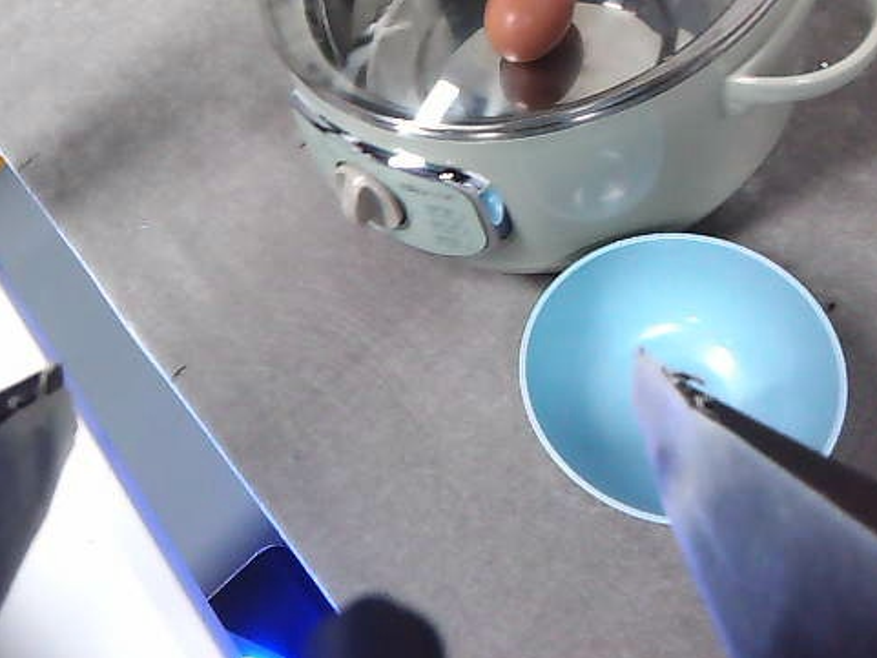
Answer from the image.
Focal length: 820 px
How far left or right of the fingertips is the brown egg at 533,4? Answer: Right 3.3 in.
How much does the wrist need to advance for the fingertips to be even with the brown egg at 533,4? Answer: 11.6 in.
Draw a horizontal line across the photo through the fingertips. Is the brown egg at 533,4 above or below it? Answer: Above.
